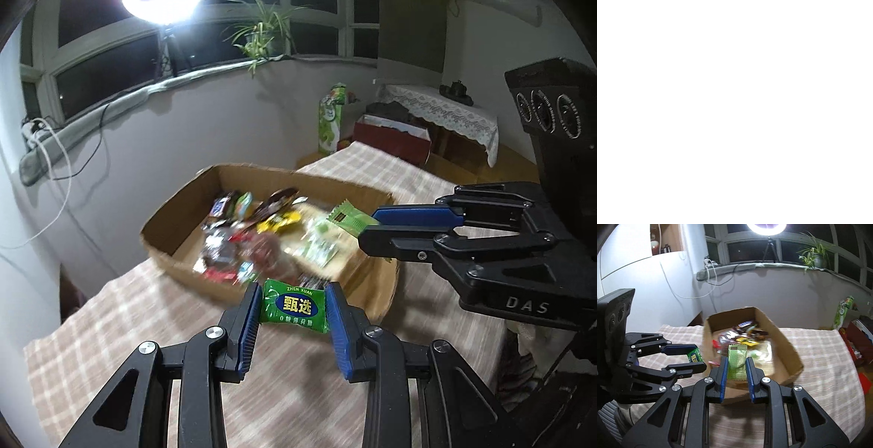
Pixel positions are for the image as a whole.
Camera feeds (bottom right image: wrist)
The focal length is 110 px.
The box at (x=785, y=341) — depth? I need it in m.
0.209 m

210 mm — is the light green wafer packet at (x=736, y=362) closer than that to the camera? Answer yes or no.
yes

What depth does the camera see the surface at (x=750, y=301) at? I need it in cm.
69.6 cm

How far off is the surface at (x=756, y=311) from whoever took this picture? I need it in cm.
33.8 cm

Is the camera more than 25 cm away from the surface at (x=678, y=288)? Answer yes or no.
yes

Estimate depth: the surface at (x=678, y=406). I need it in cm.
5.2 cm

